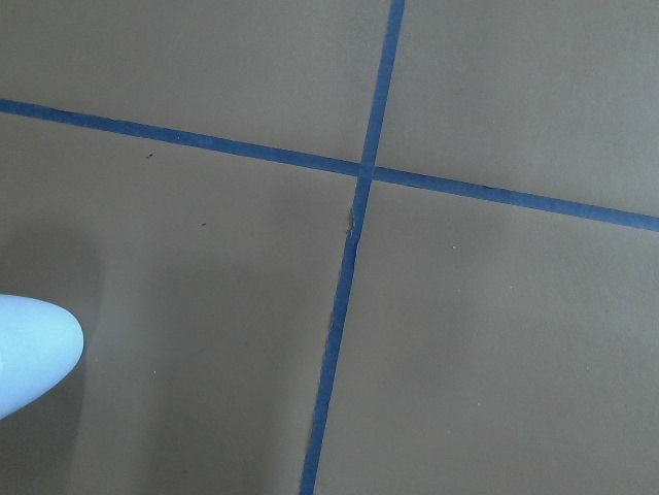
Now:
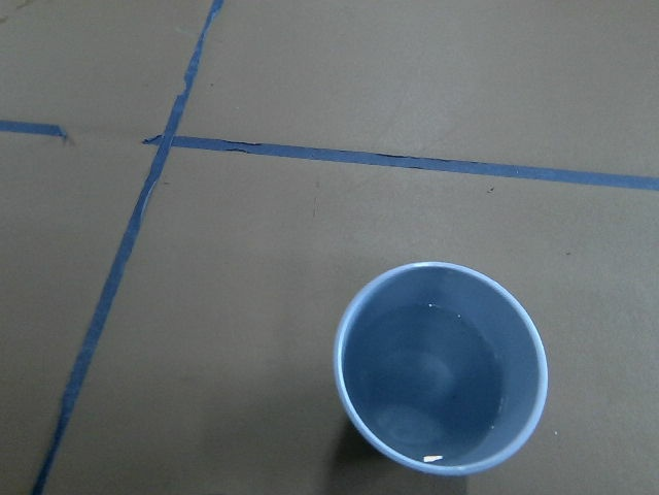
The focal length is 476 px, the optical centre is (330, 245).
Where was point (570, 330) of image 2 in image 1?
[188, 292]
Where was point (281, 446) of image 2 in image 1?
out of view
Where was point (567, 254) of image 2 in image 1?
[204, 224]
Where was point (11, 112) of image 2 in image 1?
out of view
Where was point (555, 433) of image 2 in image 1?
[155, 370]
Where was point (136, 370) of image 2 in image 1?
out of view
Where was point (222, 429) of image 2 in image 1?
out of view
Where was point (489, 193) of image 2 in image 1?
[150, 158]
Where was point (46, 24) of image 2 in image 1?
out of view
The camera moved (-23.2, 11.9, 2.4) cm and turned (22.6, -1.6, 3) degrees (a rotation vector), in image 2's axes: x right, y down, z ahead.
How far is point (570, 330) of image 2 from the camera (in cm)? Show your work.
In image 1: (188, 292)
Lens distortion: small
Corrected for the turn = (188, 292) rotated by (-22.6, 1.6, -3) degrees = (193, 508)
Parallax in x = 193 - 570 = -377 px
Pixels from centre = 193 - 330 = -137 px
Depth = (focal length * move right - pixels from centre * move ahead) / parallax = (476 * (-23.2) - (-137) * 2.4) / (-377) = (-11043.2 - (-328.8)) / (-377) = -10714.4 / (-377) = 28.4 cm
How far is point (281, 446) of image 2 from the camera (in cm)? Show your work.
In image 1: out of view, so can't triangulate
Depth by eye: about 26.5 cm
